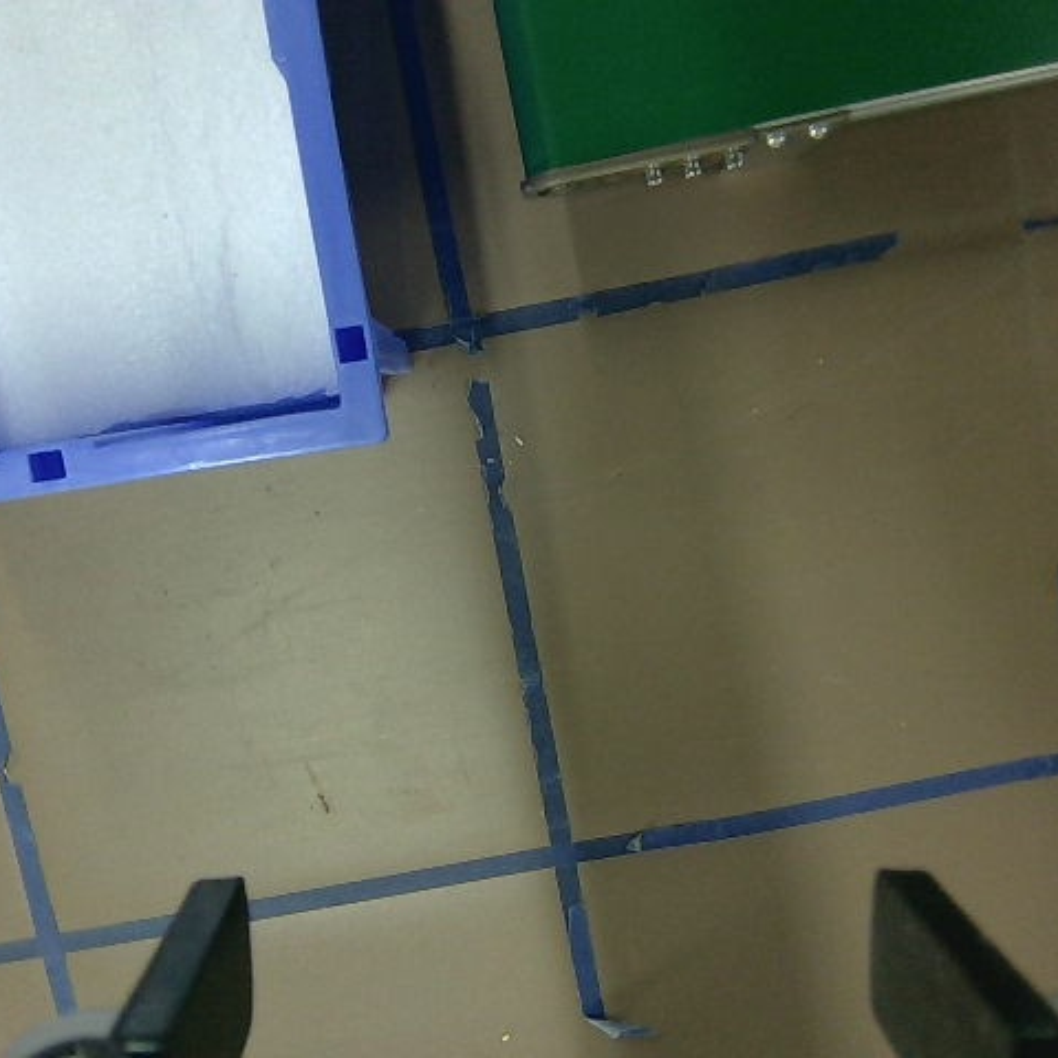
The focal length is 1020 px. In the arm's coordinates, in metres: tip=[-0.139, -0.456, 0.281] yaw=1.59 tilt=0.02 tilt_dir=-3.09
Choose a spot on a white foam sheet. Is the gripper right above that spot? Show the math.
White foam sheet: at (98, 159)
Where the gripper would land: (507, 603)
Gap right in the picture ≈ -0.156 m
Gap up in the picture ≈ 0.183 m
Picture right, in the arm's axes = (cos(yaw), sin(yaw)) = (cos(1.59), sin(1.59)) = (-0.019, 1.000)
Picture up, in the arm's axes = (-sin(yaw), cos(yaw)) = (-1.000, -0.019)
Move = gap right * picture right + gap up * picture up = -0.156 * (-0.019, 1.000) + 0.183 * (-1.000, -0.019) = (-0.180, -0.159) m
New position = tip + move = (-0.139, -0.456) + (-0.180, -0.159) = (-0.319, -0.615) m
Distance to move = sqrt((-0.180)^2 + (-0.159)^2) = 0.240 m
Lined up (within 0.02 m)? 0.240 >= 0.02, so no
